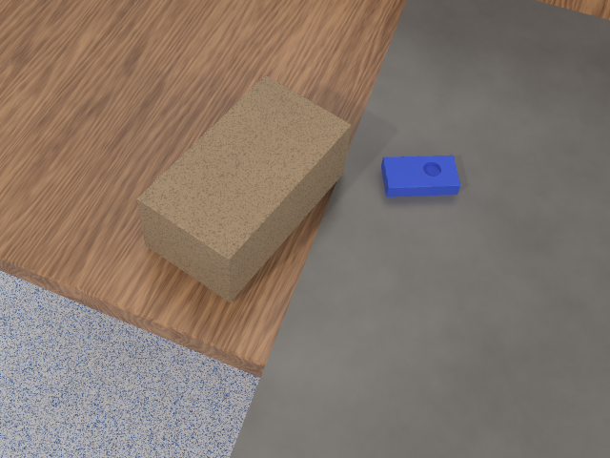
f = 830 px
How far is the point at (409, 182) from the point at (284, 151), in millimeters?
122
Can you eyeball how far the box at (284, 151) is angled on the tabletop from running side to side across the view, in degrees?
55
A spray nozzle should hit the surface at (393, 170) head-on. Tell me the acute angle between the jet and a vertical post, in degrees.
0
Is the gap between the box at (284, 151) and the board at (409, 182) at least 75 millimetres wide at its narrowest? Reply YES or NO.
NO
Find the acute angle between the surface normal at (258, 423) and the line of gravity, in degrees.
0
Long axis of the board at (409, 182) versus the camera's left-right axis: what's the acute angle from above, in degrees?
5
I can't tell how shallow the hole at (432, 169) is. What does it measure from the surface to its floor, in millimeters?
5
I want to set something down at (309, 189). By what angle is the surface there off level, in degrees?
90
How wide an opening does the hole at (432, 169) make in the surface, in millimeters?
16
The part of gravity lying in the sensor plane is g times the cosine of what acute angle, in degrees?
57
